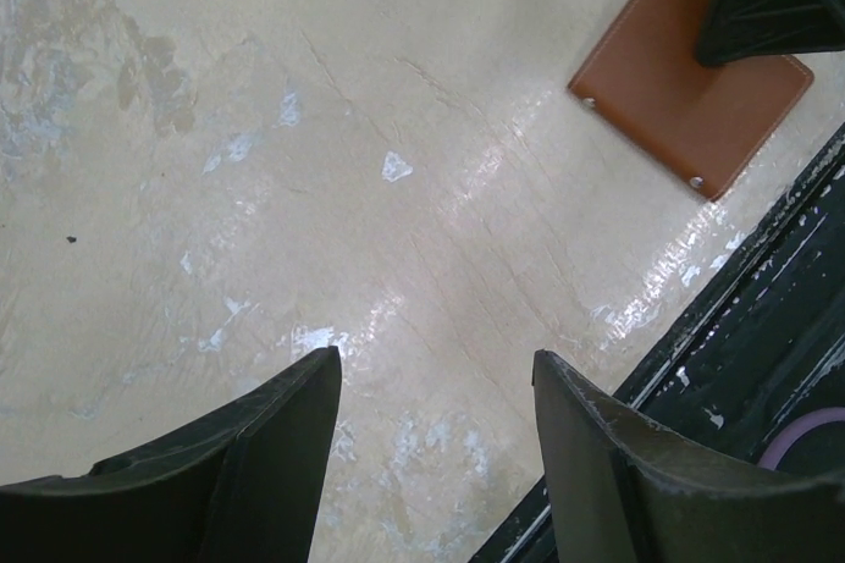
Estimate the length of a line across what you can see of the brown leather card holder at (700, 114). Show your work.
Physical size ≈ 10.4 cm
Opposite edges: (617, 20), (765, 139)
Size in the image = √((765 - 617)² + (139 - 20)²) = 190 px
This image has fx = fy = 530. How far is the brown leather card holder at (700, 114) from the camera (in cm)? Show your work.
Distance from the camera = focal length · physical size / size in the image = 530 · 10.4 / 190 = 29.0 cm
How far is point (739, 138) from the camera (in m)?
0.28
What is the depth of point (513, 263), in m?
0.30
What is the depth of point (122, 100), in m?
0.30
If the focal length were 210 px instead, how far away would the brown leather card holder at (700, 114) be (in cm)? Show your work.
Distance from the camera = focal length · physical size / size in the image = 210 · 10.4 / 190 = 11.5 cm
